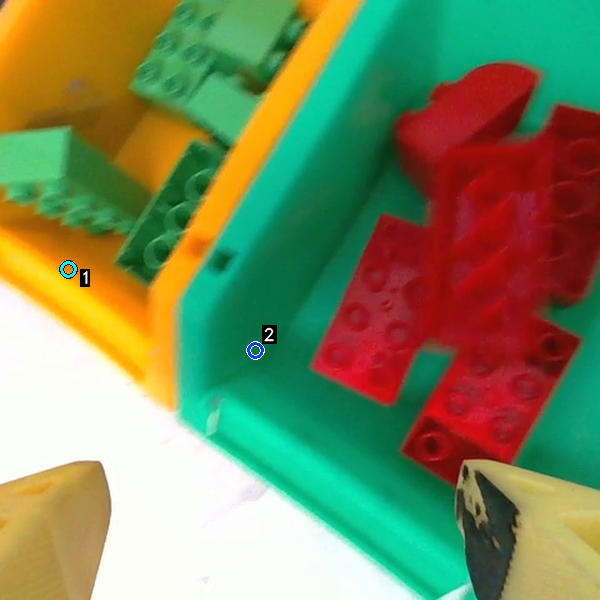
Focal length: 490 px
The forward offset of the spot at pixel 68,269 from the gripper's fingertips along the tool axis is 11.0 centimeters.
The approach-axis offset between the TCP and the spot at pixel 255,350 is 8.7 centimeters.
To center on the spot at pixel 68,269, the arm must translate left.
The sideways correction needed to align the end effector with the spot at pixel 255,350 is 0.9 centimeters left.
